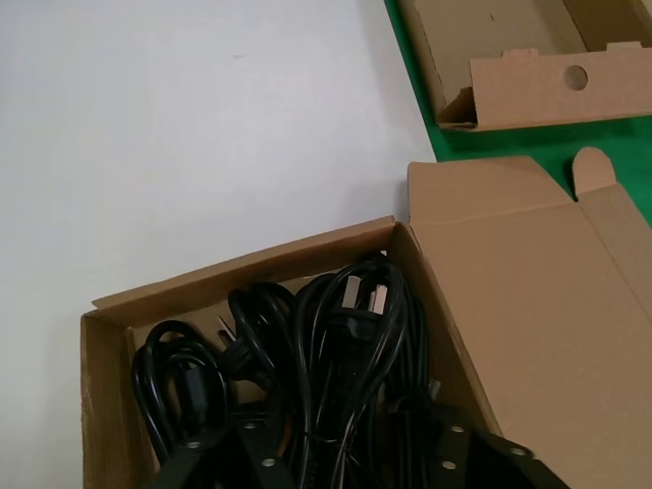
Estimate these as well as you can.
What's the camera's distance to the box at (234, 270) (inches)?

8.9

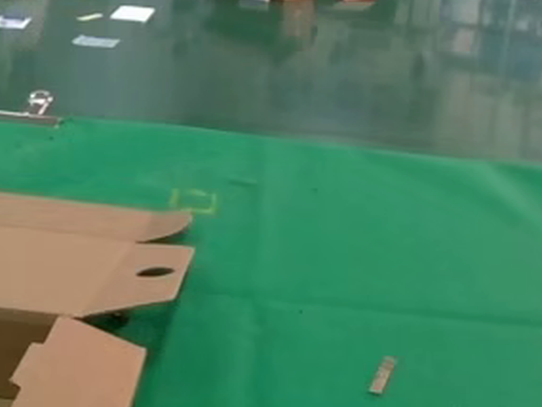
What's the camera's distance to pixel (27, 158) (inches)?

25.9

